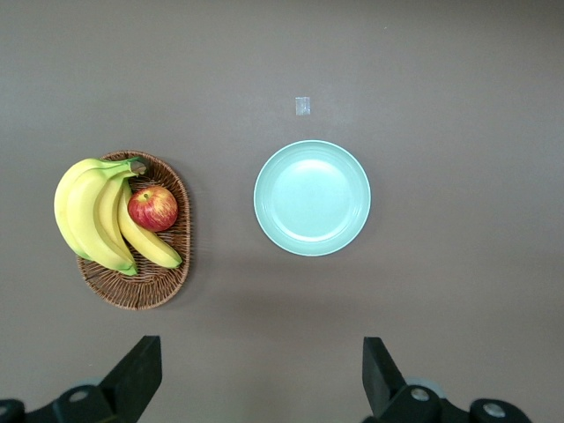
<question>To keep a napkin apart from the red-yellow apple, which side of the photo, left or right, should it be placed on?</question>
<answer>Right.</answer>
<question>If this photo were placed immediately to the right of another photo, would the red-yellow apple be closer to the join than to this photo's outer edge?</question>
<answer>Yes.</answer>
